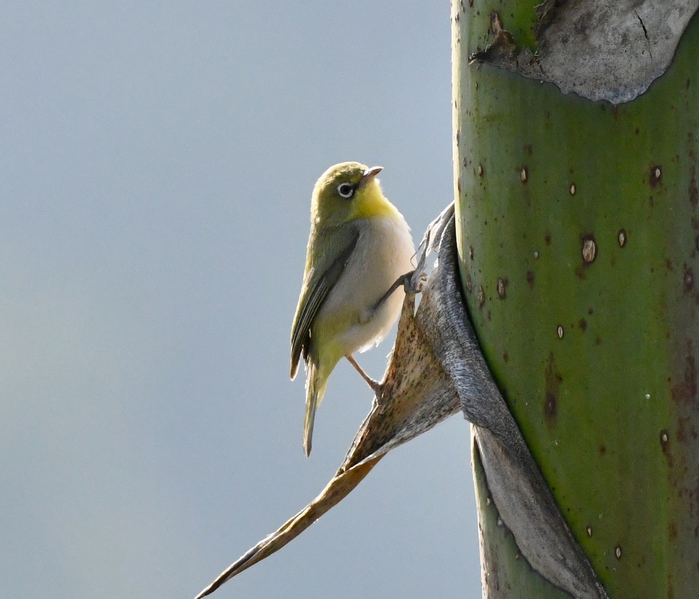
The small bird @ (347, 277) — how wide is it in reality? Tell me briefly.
Around 36 mm, I'd say.
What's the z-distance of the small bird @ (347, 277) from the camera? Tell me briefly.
Maybe 481 mm.
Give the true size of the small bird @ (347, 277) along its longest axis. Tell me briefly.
Estimated 108 mm.
